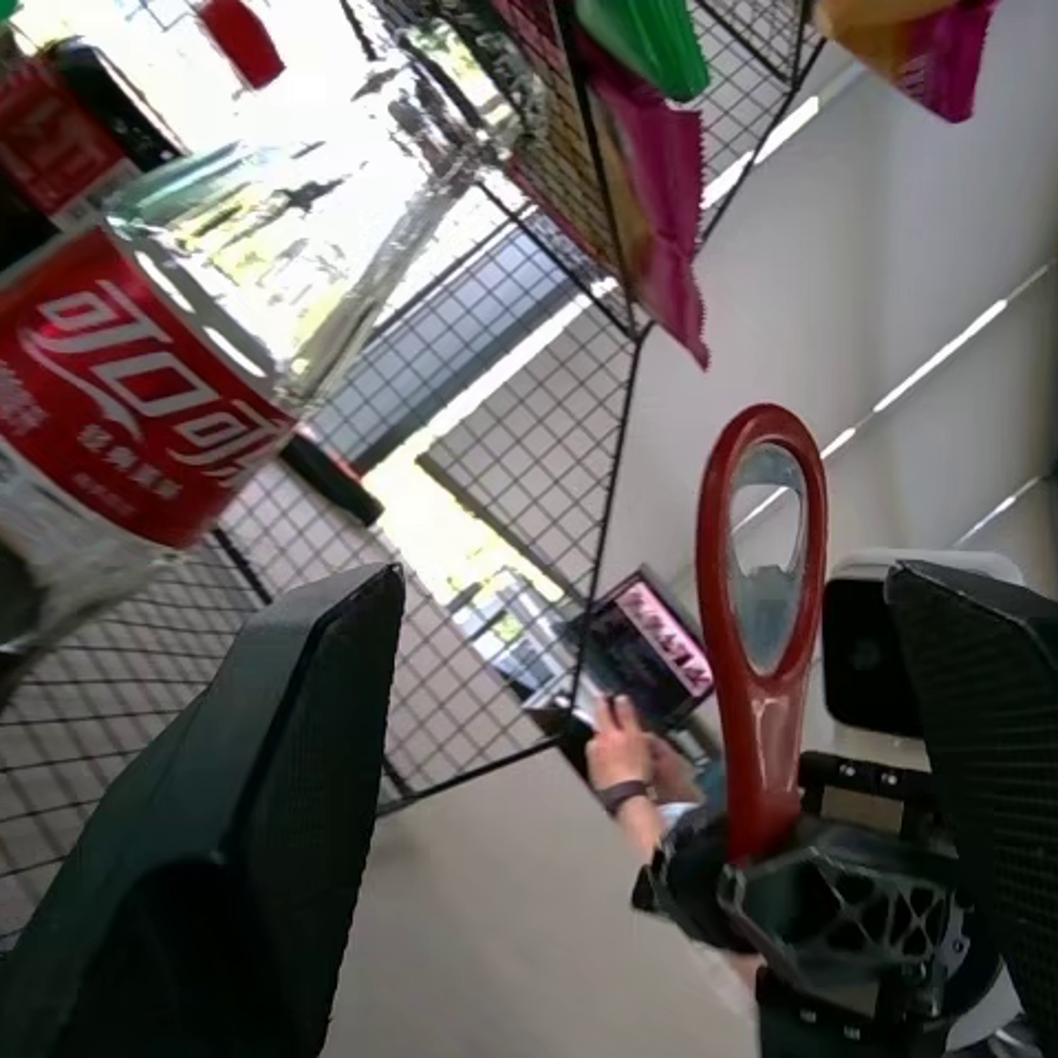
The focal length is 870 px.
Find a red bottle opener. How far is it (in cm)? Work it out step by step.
Pixel: (763, 611)
Endpoints: (761, 406), (761, 854)
Apparent span = 854 - 406 = 448 px
Physical span ~ 7.2 cm
Distance = focal length * physical span / apparent span = 870 * 7.2 / 448 = 14.0 cm
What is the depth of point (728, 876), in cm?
13.8
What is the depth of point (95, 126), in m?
0.259
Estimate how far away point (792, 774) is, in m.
0.148
